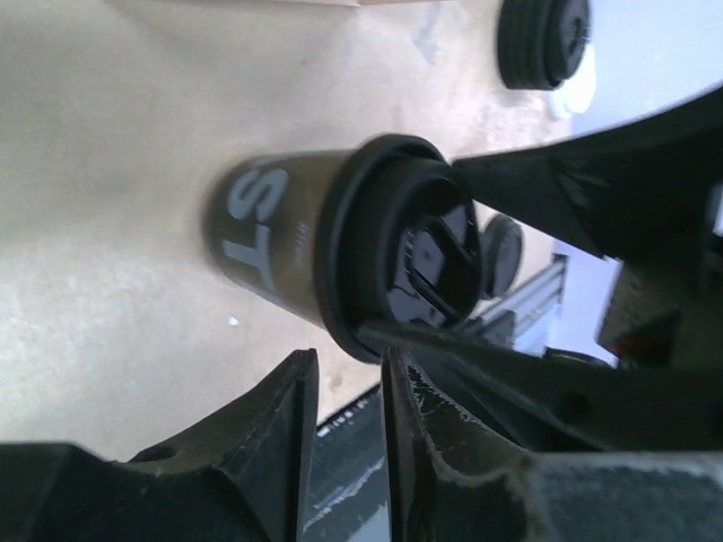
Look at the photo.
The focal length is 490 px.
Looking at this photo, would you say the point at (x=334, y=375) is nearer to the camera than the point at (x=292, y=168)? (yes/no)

no

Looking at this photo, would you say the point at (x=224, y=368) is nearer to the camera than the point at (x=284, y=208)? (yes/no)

no

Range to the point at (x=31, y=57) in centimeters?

That's 16.3 centimetres.

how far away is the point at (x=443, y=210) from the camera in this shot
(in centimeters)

Roughly 18.5 centimetres.

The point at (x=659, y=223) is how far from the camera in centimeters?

Somewhere near 16.6 centimetres.

